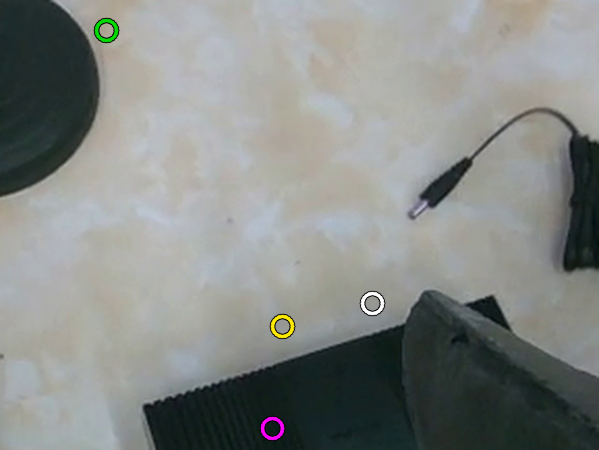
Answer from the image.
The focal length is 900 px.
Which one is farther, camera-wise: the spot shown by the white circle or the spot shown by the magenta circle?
The spot shown by the white circle
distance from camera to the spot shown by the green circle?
41.4 cm
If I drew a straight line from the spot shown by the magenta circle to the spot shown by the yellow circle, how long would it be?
5.4 cm
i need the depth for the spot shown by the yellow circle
36.6 cm
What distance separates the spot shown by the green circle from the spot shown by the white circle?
17.6 cm
